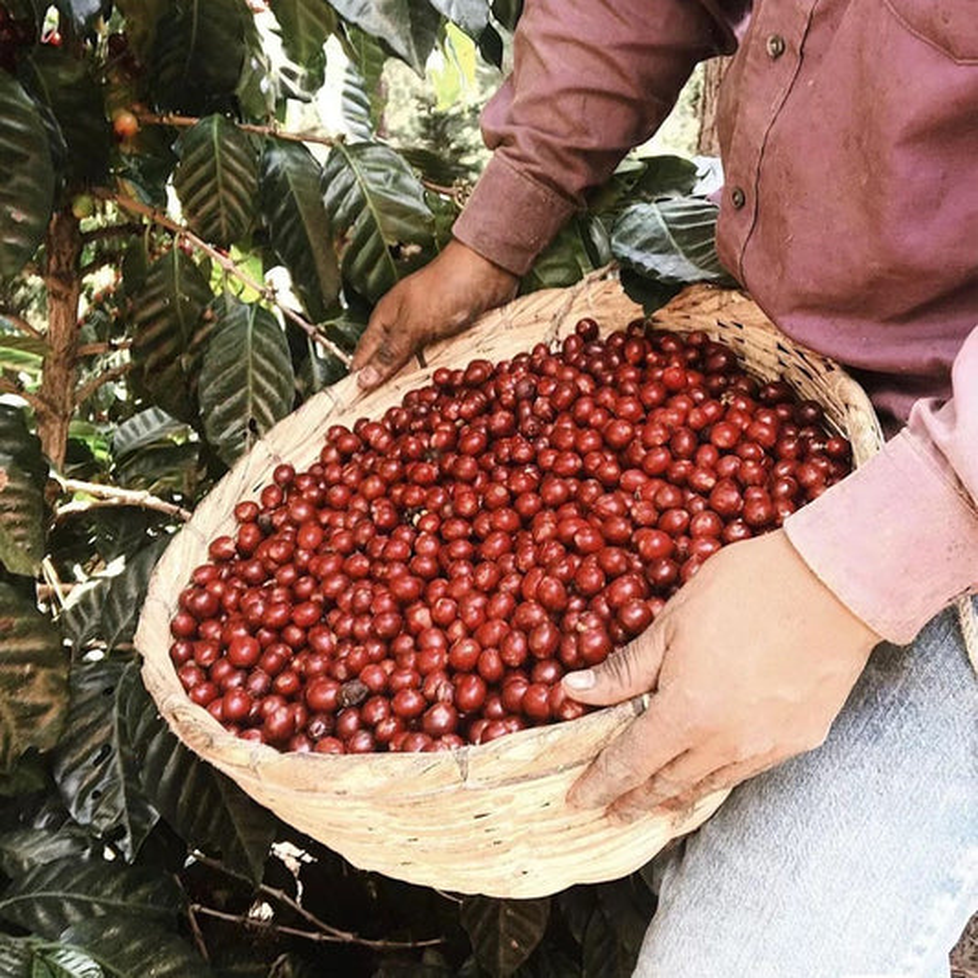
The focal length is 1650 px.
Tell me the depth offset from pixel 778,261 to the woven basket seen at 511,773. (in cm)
I'd say -14.5 centimeters.

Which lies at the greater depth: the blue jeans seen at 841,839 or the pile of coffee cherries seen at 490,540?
The pile of coffee cherries is further away.

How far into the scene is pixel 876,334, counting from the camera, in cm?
I'd say 91.7 centimeters.

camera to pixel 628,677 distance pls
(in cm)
Estimated at 80.4 centimeters.

